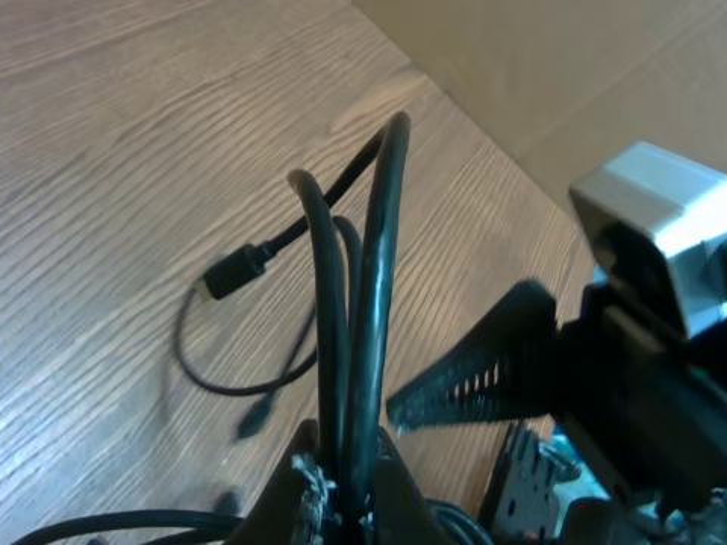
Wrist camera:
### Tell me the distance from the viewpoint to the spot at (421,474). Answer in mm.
It's about 449 mm away.

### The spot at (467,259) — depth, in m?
0.613 m or so.

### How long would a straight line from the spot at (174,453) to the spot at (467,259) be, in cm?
roughly 40.0 cm

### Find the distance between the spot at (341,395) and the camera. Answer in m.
Roughly 0.083 m from the viewpoint.

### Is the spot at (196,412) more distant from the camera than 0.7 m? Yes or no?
no

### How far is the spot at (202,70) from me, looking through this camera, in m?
Around 0.523 m.

